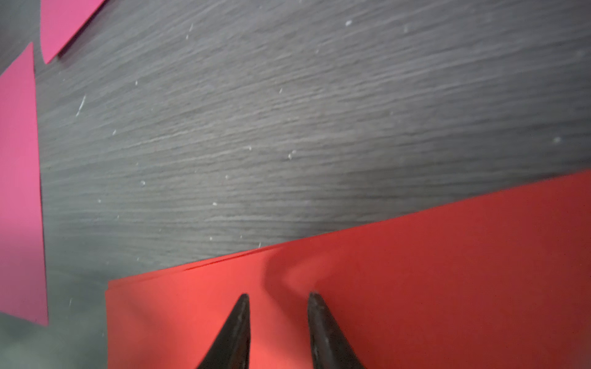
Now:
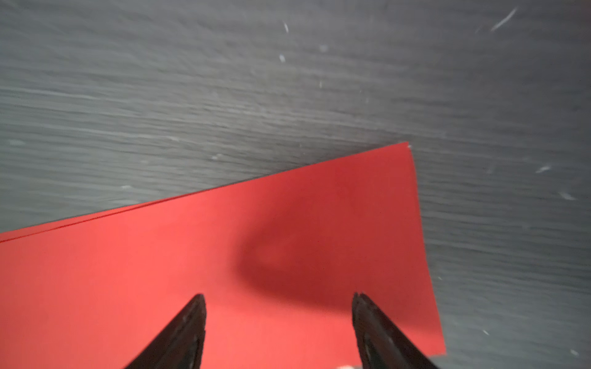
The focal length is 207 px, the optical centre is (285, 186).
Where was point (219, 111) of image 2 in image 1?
[287, 106]
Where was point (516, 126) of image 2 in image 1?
out of view
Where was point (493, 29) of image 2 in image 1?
out of view
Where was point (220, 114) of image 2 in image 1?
[289, 109]
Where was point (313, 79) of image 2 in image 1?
[393, 27]
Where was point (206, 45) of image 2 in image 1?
[267, 47]
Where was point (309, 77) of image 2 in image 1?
[387, 27]
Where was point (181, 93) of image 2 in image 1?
[251, 101]
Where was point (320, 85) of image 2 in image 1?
[405, 29]
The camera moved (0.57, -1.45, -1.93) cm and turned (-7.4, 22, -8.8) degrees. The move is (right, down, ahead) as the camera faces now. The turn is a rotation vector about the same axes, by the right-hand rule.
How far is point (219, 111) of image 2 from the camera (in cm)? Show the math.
Match in image 1: (287, 106)
Lens distortion: small
Corrected for the turn = (287, 106) rotated by (7.4, -22, 8.8) degrees = (218, 62)
Shift in y = 62 - 111 = -49 px
Pixels from centre = 62 - 186 = -124 px
Depth = (focal length · move down - pixels from centre · move ahead) / shift = (207 · (-1.45) - (-124) · (-1.93)) / (-49) = (-300.15 - 239.32) / (-49) = -539.47 / (-49) = 11.0 cm
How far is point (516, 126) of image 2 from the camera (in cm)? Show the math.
Match in image 1: out of view, so can't triangulate
Depth ≈ 10.4 cm
